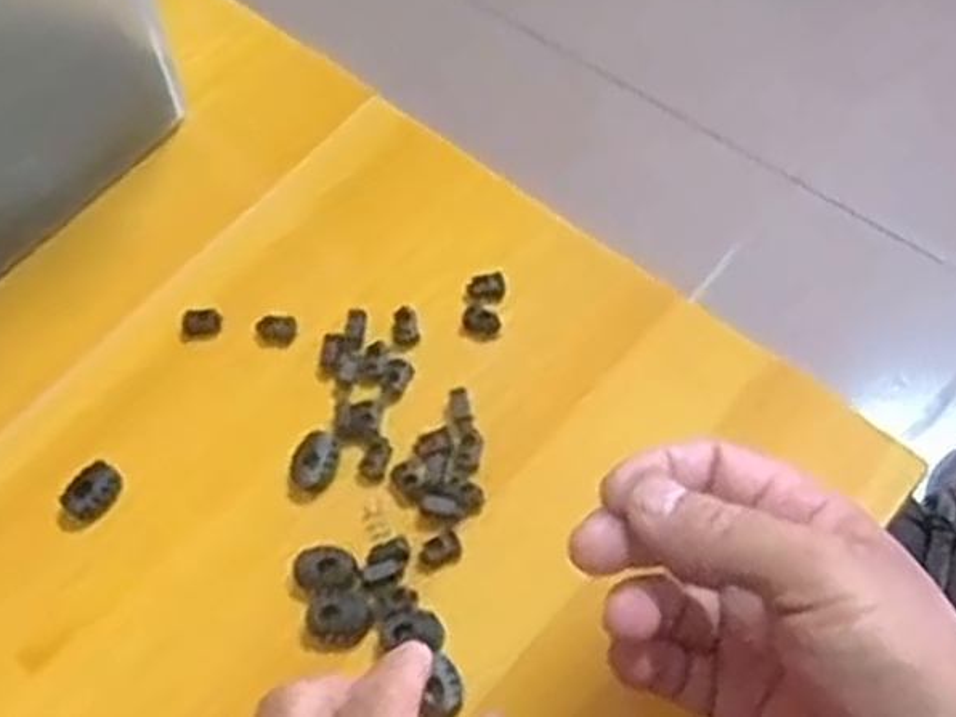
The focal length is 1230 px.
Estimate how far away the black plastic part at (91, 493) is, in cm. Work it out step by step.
Edge pixels: (65, 519), (116, 468)
Real span: about 2.8 cm
Apparent span = sqrt((116 - 65)^2 + (519 - 468)^2) = 72 px
Depth = focal length * real span / apparent span = 1230 * 2.8 / 72 = 47.8 cm
